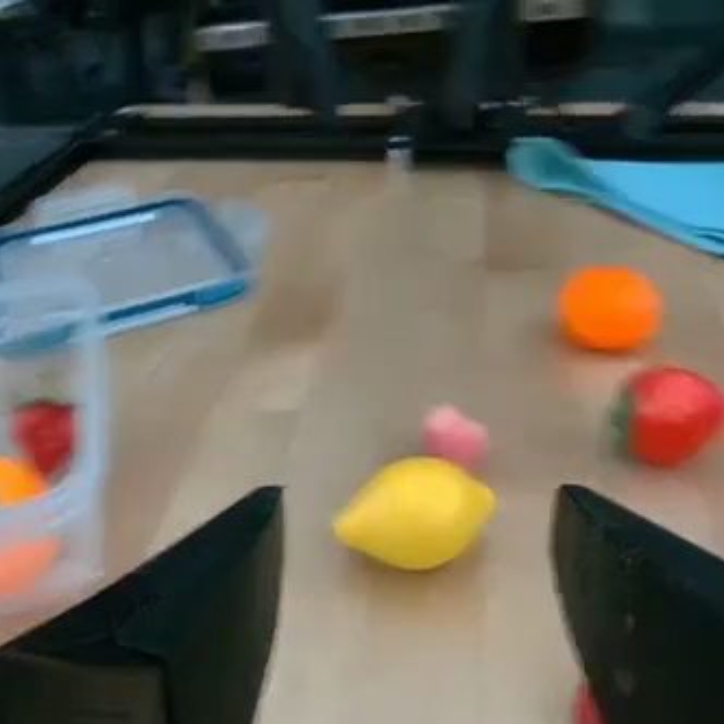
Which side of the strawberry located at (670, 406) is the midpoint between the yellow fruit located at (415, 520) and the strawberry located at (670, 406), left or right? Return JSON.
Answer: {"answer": "left"}
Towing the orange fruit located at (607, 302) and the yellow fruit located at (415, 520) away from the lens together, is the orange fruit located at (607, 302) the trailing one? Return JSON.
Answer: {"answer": "no"}
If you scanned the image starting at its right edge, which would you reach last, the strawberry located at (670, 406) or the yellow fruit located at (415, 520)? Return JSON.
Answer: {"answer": "the yellow fruit"}
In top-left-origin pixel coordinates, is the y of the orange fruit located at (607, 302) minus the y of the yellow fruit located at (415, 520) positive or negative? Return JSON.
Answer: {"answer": "negative"}
